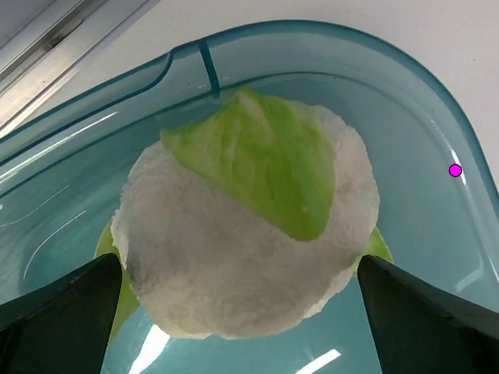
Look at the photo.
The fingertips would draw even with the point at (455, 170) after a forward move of 94mm.
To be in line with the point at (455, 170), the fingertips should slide 124mm right.
